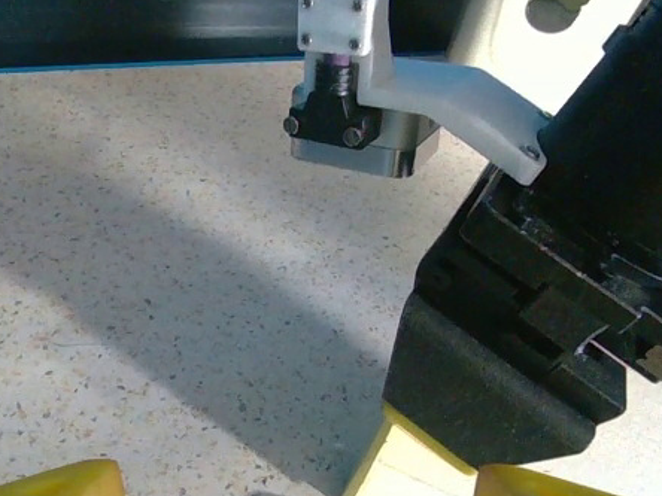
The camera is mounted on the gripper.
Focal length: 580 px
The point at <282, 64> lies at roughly fifty-seven centimetres from the camera.
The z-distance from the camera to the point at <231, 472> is twenty-six centimetres.
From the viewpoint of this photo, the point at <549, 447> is sixteen centimetres away.
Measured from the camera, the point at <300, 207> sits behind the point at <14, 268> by ten centimetres.
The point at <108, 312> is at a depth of thirty-one centimetres.
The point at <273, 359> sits thirty-one centimetres from the camera.
